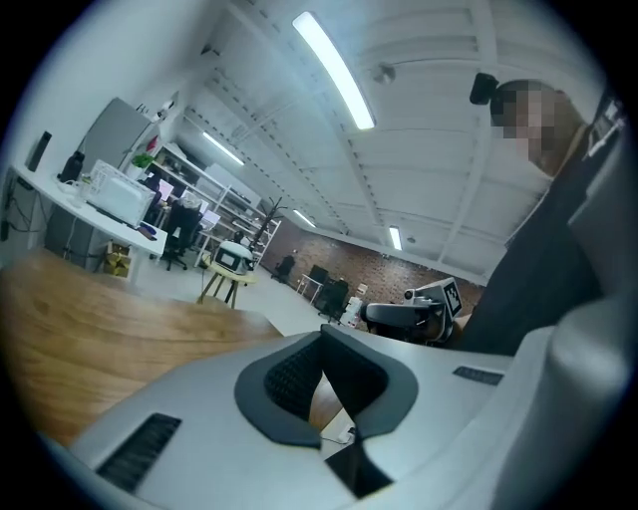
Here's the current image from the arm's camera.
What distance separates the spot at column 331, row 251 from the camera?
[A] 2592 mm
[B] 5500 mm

B

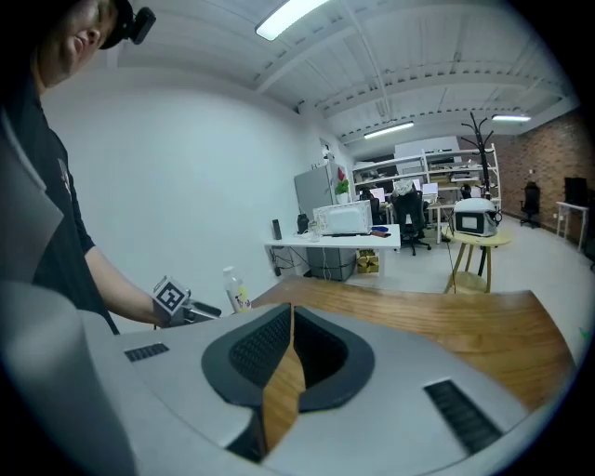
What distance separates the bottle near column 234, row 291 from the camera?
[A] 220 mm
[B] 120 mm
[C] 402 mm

C

